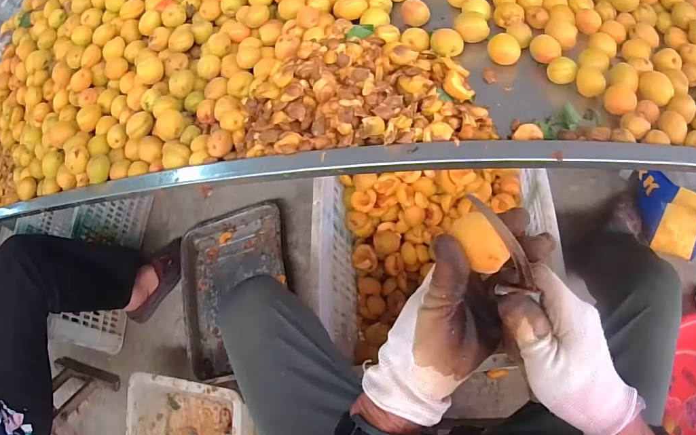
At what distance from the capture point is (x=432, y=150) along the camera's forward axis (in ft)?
1.428

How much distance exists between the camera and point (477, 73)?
0.540 metres

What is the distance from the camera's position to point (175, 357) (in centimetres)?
92.8

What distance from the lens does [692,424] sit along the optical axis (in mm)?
577

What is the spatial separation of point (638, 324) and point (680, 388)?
560mm

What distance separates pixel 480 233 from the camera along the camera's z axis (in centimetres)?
24.1

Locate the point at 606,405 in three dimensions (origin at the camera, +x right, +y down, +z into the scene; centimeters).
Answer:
(16.2, 12.1, 20.9)

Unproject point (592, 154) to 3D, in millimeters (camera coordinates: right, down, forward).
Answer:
(258, -74, 389)

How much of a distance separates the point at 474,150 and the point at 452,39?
21.0cm

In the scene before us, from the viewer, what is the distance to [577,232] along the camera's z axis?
2.649 feet

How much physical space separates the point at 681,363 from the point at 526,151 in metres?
0.685

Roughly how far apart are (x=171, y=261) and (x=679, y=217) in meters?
1.190

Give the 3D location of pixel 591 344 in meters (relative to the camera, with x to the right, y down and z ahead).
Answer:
(0.149, 0.078, 0.217)

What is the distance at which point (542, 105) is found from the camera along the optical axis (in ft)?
1.606

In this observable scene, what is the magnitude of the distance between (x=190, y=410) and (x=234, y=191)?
0.562m

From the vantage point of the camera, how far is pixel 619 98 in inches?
17.10

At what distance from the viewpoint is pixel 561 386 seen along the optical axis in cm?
21.7
